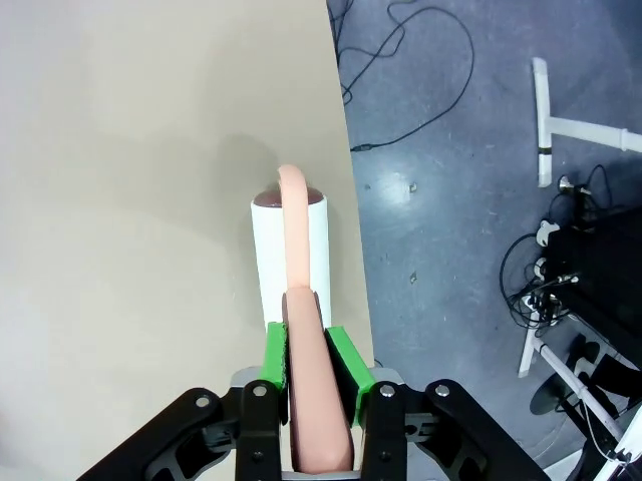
**Estimate the distance between the camera and the point at column 438, row 49. No need to be exact.**
39 in

**Please tell me whether the point at column 309, row 410 or the point at column 578, row 119 is farther from the camera.**
The point at column 578, row 119

**what is distance between the point at column 94, row 249 and the point at column 591, row 35
No need to be exact.**
68 in

**The point at column 324, row 171 — depth? No need to be exact.**
9 in

**What's the camera's distance to the point at column 591, row 35? No need to be exact.**
40 in

**Along the viewing direction, how far away is the point at column 94, row 249? No need to be exact.**
9 in

**Estimate how far from the lens the point at column 266, row 157 is. No need to be exact.**
9 in

**The point at column 266, row 157 from the point at column 309, row 410, distance? No need to be exact.**
7 in

